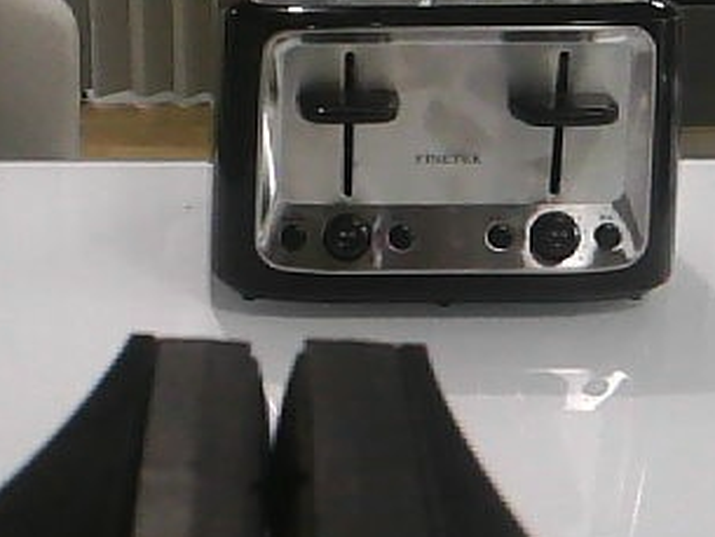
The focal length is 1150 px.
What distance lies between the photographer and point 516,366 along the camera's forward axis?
60.6 cm

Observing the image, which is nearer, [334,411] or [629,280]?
[334,411]

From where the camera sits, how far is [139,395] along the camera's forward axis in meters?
0.108

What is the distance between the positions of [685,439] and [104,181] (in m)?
0.506

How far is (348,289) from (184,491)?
558mm

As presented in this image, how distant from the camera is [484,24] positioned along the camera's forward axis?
0.611 m

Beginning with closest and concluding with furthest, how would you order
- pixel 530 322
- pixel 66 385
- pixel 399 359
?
pixel 399 359 < pixel 66 385 < pixel 530 322

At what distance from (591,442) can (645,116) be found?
0.192m

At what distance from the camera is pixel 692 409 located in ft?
1.876

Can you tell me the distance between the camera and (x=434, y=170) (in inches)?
25.09

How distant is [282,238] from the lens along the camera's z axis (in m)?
0.643

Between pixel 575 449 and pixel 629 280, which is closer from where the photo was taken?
pixel 575 449

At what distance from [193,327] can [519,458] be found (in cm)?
20.6

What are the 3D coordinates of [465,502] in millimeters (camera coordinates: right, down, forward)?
(8, 18, 93)

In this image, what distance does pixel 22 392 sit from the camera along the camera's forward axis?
1.859 feet

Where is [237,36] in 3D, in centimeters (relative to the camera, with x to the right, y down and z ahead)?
(-6.4, -12.5, 60.8)

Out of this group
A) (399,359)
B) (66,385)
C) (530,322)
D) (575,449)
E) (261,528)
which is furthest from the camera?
(530,322)

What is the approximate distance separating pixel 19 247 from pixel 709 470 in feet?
1.474

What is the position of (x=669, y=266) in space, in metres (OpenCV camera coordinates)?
(0.176, -0.002, 0.671)

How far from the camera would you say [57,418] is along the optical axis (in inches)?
21.43

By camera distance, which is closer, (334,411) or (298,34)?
(334,411)

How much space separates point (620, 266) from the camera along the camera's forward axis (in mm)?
654

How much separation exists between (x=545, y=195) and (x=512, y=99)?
2.34 inches
